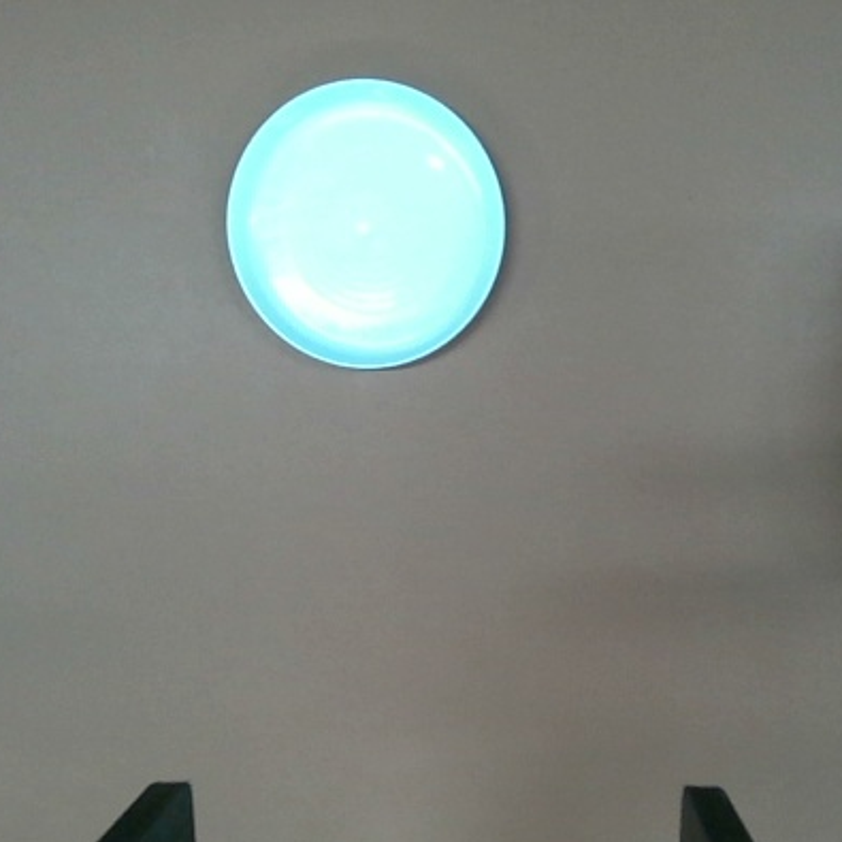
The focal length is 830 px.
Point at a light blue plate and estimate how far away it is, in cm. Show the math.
Pixel: (365, 214)
Endpoints: (365, 79), (365, 367)
Span in pixels = 367 - 79 = 288 px
True span: about 18.6 cm
Depth = focal length * true span / span in pixels = 830 * 18.6 / 288 = 53.6 cm
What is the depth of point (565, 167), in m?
0.556
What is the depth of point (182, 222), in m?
0.566
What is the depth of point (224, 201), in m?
0.563
